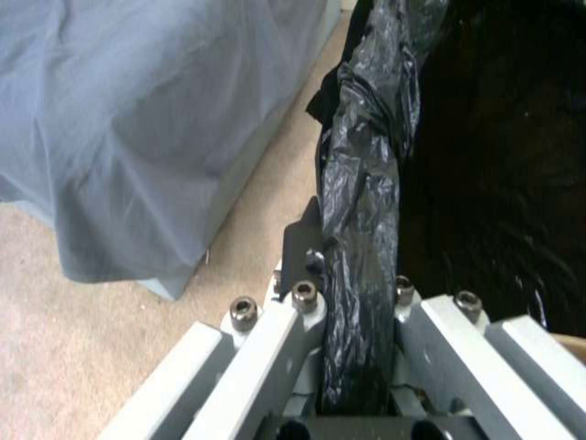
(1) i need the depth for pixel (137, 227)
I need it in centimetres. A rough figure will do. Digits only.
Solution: 34
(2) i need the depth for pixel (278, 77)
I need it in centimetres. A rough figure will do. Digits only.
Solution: 51
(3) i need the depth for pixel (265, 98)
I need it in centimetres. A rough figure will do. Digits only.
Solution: 49
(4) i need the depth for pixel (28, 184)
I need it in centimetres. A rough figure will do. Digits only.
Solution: 34
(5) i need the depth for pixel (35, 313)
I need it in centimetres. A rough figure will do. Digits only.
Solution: 55
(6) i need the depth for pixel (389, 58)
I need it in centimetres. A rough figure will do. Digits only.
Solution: 12
